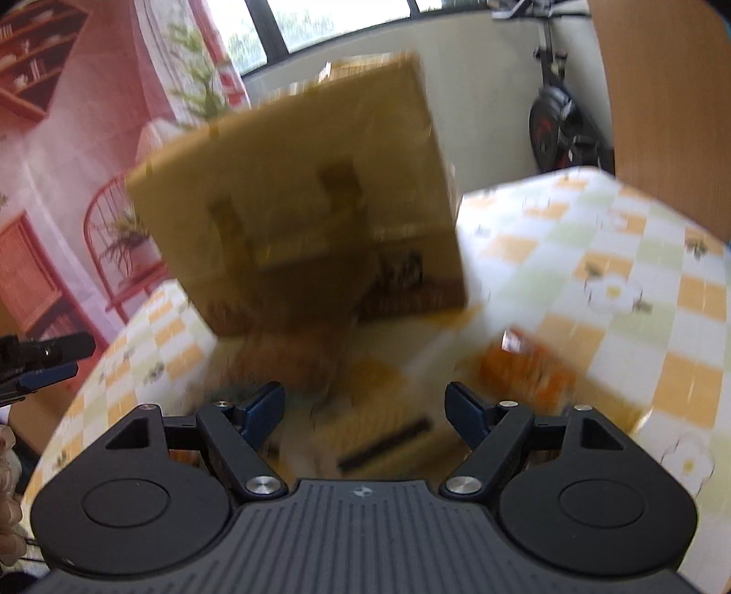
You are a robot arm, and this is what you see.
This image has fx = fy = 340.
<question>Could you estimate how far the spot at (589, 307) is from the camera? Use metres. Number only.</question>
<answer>0.239</answer>
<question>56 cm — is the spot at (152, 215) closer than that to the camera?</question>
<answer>yep</answer>
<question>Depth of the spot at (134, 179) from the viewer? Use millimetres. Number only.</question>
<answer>263</answer>
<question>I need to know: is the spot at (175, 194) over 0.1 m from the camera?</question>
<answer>yep</answer>
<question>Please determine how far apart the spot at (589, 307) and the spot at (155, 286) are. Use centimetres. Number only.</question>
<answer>118.9</answer>
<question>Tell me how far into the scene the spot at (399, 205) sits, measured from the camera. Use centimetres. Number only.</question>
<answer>24.2</answer>
